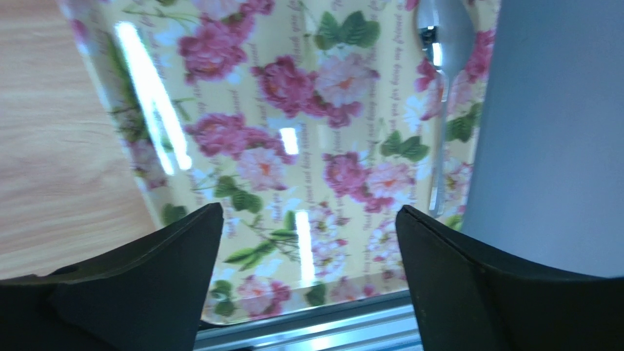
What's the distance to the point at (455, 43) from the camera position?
Approximately 7.2 in.

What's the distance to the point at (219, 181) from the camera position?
Approximately 8.1 in.

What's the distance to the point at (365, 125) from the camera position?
Approximately 8.0 in.

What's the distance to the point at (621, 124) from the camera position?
Approximately 6.7 in.

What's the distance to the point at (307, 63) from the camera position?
Approximately 7.0 in.

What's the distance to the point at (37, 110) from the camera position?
Approximately 6.8 in.

